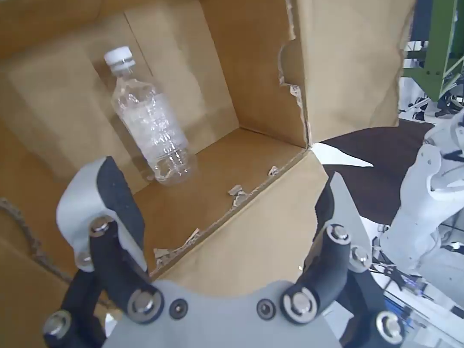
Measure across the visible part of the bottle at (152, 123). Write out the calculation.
Physical span ≈ 18.4 cm
Opposite edges: (108, 51), (185, 178)
Span in the image = √((185 - 108)² + (178 - 51)²) = 149 px
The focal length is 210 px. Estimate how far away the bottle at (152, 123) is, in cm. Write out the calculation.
Depth = focal length × physical span / span in the image = 210 × 18.4 / 149 = 25.9 cm
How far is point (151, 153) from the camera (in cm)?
27.7
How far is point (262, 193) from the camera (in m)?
0.253
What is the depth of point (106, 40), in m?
0.245
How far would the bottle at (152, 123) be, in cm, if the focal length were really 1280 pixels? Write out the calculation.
Depth = focal length × physical span / span in the image = 1280 × 18.4 / 149 = 158.1 cm
